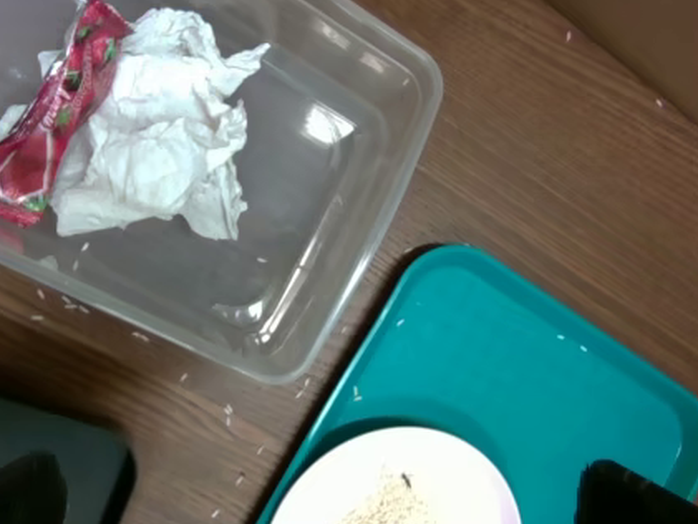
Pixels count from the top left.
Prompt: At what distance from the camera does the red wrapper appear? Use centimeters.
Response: It's roughly 28.0 cm from the lens.

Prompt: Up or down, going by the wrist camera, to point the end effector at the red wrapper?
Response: Up, toward the red wrapper.

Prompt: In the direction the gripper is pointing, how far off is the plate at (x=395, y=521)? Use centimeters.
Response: I'd say 19.6 cm.

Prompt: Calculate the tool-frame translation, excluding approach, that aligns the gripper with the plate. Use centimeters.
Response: Slide 5.0 cm right and 23.9 cm down.

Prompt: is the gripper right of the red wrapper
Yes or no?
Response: yes

